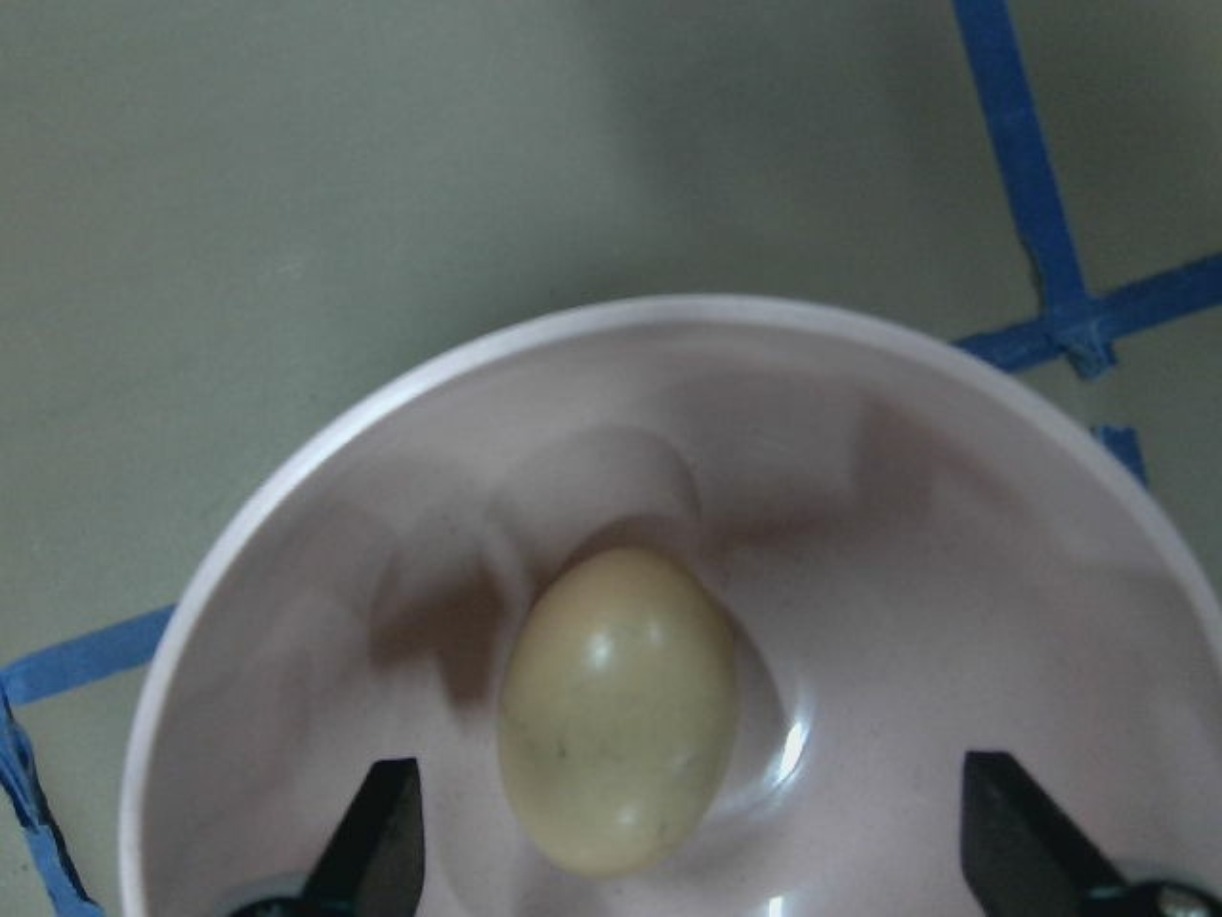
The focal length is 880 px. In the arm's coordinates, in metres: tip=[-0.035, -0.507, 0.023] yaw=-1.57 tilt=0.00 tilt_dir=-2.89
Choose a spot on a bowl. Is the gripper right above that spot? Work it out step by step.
Bowl: pixel (944, 574)
Where the gripper would land: (684, 778)
Error right in the image ≈ 0.049 m
Error up in the image ≈ 0.036 m
Image right, in the arm's axes = (cos(yaw), sin(yaw)) = (cos(-1.57), sin(-1.57)) = (0.001, -1.000)
Image up, in the arm's axes = (-sin(yaw), cos(yaw)) = (1.000, 0.001)
Move = error right * image right + error up * image up = 0.049 * (0.001, -1.000) + 0.036 * (1.000, 0.001) = (0.036, -0.049) m
Target = tip + move = (-0.035, -0.507) + (0.036, -0.049) = (0.001, -0.556) m
Length of the move = sqrt(0.036^2 + (-0.049)^2) = 0.061 m
Lined up (within 0.02 m)? 0.061 >= 0.02, so no
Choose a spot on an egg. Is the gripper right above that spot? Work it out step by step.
Egg: pixel (617, 717)
Where the gripper would land: (684, 778)
Error right in the image ≈ -0.012 m
Error up in the image ≈ 0.016 m
Image right, in the arm's axes = (cos(yaw), sin(yaw)) = (cos(-1.57), sin(-1.57)) = (0.001, -1.000)
Image up, in the arm's axes = (-sin(yaw), cos(yaw)) = (1.000, 0.001)
Move = error right * image right + error up * image up = -0.012 * (0.001, -1.000) + 0.016 * (1.000, 0.001) = (0.016, 0.012) m
Target = tip + move = (-0.035, -0.507) + (0.016, 0.012) = (-0.019, -0.495) m
Length of the move = sqrt(0.016^2 + 0.012^2) = 0.02000 m
Lined up (within 0.02 m)? 0.02000 >= 0.02, so no
